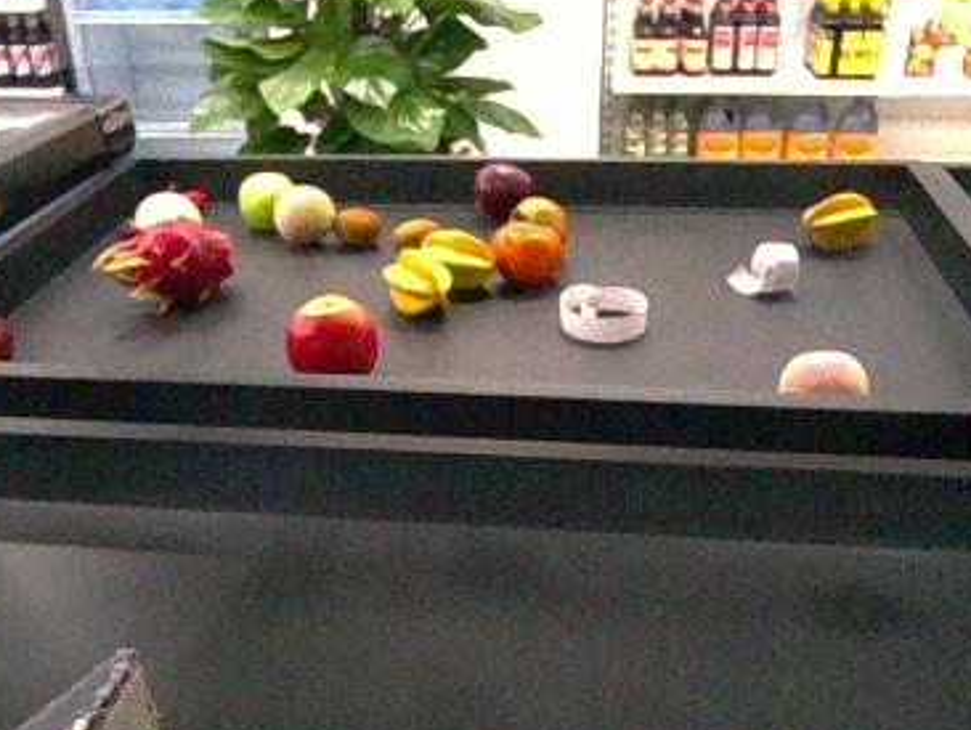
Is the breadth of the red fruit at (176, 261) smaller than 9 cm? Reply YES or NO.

NO

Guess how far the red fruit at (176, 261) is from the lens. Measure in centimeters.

121.2 cm

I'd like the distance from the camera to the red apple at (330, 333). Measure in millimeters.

1049 mm

